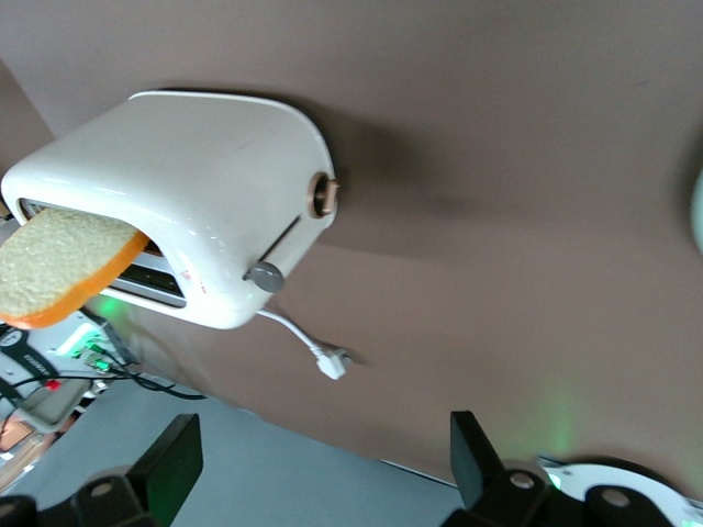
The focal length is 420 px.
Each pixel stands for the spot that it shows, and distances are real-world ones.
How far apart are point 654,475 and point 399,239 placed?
41.4cm

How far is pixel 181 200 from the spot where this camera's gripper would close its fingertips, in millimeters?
172

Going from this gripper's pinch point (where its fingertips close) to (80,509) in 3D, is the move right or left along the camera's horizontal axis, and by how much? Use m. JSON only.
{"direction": "left", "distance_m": 0.048}

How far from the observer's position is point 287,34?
0.321 meters

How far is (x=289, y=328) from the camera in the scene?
1.988ft

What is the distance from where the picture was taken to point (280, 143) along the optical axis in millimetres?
319

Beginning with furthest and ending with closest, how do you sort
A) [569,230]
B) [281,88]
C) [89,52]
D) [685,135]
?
[89,52]
[281,88]
[569,230]
[685,135]

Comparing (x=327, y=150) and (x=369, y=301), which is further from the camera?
(x=369, y=301)

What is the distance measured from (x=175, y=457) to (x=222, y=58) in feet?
1.108

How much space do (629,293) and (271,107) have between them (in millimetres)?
332

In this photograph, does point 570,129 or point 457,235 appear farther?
point 457,235

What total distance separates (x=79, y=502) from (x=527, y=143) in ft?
1.023

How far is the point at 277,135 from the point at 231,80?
0.093 meters

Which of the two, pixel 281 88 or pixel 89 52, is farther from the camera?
pixel 89 52

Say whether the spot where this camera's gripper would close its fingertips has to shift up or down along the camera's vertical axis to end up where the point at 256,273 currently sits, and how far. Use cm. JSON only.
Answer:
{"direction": "up", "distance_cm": 4.7}

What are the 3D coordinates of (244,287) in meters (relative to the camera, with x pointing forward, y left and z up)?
(0.291, 0.077, -0.016)

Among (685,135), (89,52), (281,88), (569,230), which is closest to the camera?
(685,135)

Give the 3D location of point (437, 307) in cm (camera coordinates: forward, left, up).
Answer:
(45.2, -8.7, -4.7)

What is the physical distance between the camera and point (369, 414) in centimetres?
67.9

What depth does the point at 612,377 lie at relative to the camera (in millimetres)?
414

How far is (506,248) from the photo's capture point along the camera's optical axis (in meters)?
0.367

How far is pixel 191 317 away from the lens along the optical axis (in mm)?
332

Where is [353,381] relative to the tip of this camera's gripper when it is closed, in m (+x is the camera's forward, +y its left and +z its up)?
(0.476, -0.005, -0.122)

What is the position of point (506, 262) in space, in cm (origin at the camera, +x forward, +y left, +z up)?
(37.7, -13.4, 0.1)

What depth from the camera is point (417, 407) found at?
1.987ft

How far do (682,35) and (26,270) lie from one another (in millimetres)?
430

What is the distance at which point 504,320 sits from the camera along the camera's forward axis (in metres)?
0.424
